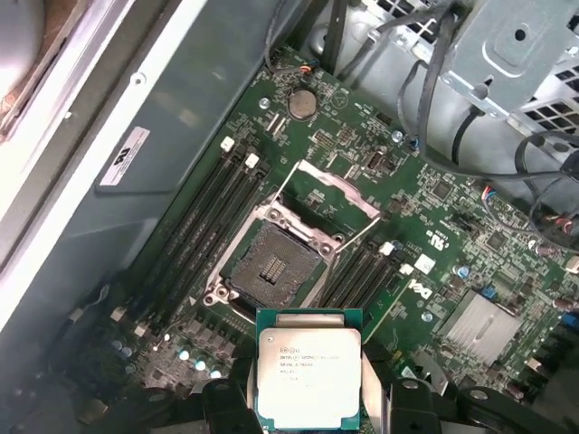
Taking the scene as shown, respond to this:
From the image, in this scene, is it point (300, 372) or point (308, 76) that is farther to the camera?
point (308, 76)

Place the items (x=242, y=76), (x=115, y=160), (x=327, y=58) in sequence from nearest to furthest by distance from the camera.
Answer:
(x=115, y=160), (x=242, y=76), (x=327, y=58)

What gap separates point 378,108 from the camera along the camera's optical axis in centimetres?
26.9

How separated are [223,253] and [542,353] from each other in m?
0.268

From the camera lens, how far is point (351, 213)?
0.901 feet

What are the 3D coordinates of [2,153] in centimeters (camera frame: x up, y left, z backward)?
(5.6, 23.5, -29.0)

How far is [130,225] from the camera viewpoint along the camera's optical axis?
232 millimetres

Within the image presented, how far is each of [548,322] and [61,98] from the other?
1.425 feet

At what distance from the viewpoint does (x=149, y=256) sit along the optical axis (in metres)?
0.275

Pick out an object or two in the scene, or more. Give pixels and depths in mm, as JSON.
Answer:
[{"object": "coin battery", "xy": [302, 102], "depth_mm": 260}, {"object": "socket", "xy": [270, 268], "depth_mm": 274}, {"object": "cpu", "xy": [308, 374], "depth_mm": 144}]

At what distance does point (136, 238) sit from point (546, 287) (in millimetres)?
323

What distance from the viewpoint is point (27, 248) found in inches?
4.79

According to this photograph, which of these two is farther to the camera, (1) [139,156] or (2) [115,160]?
(1) [139,156]

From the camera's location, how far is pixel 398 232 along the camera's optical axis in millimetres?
277

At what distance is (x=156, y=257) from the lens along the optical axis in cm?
27.5

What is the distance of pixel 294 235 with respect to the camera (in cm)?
27.0

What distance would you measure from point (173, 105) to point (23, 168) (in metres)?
0.203

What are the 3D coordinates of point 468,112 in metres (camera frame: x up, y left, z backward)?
(0.085, -0.140, -0.278)
